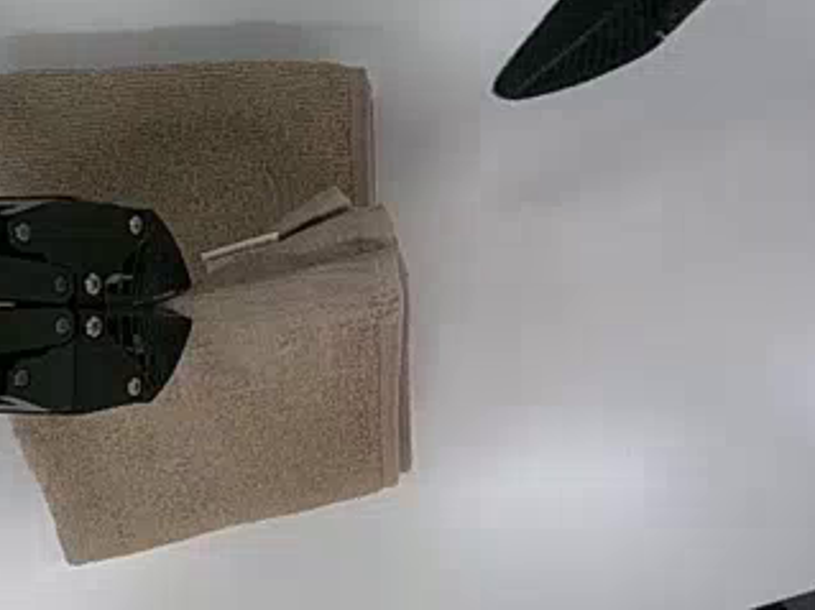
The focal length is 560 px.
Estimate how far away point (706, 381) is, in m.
0.38
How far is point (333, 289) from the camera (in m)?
0.22
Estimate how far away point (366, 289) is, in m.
0.22
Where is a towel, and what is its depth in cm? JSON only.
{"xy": [259, 407], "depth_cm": 23.9}
